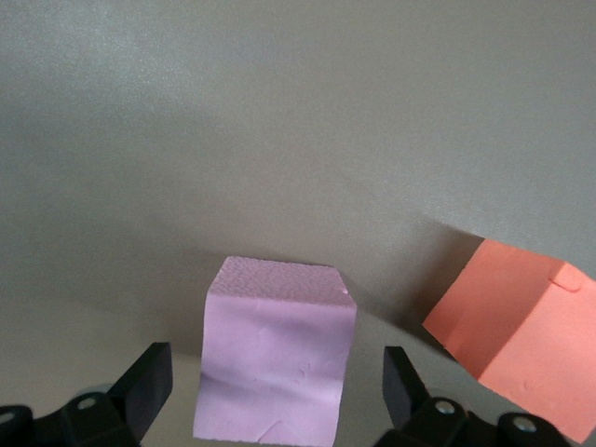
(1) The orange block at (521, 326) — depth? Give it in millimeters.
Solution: 148 millimeters
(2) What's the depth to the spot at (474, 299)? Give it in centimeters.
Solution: 18.3 centimeters
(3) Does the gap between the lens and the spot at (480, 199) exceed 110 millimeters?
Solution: yes
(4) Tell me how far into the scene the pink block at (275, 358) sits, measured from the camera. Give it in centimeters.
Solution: 14.1 centimeters
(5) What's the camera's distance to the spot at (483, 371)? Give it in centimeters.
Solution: 15.2 centimeters
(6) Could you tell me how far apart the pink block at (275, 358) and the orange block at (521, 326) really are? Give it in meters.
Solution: 0.102 meters
